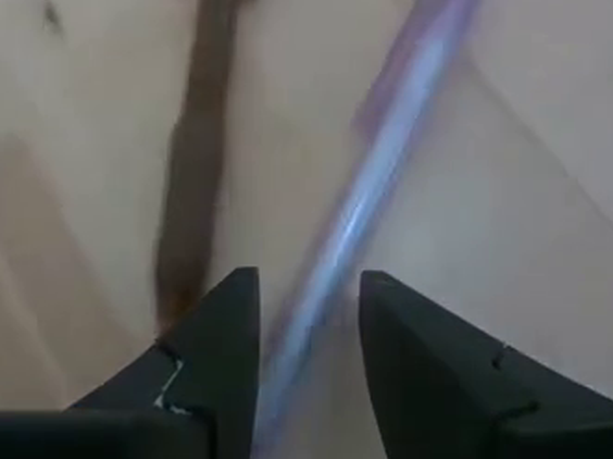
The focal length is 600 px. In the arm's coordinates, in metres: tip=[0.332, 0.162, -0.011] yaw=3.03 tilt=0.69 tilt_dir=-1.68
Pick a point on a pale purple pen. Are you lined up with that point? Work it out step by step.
Pale purple pen: pixel (373, 195)
Where the gripper would land if it went straight down: (309, 299)
Error right in the image ≈ 0.014 m
Error up in the image ≈ 0.022 m
Image right, in the arm's axes = (cos(yaw), sin(yaw)) = (cos(3.03), sin(3.03)) = (-0.994, 0.111)
Image up, in the arm's axes = (-sin(yaw), cos(yaw)) = (-0.111, -0.994)
Move = error right × image right + error up × image up = 0.014 × (-0.994, 0.111) + 0.022 × (-0.111, -0.994) = (-0.016, -0.020) m
Goal = tip + move = (0.332, 0.162) + (-0.016, -0.020) = (0.316, 0.142) m
Length of the move = √((-0.016)² + (-0.020)²) = 0.026 m
Lined up (within 0.02 m)? 0.026 ≥ 0.02, so no
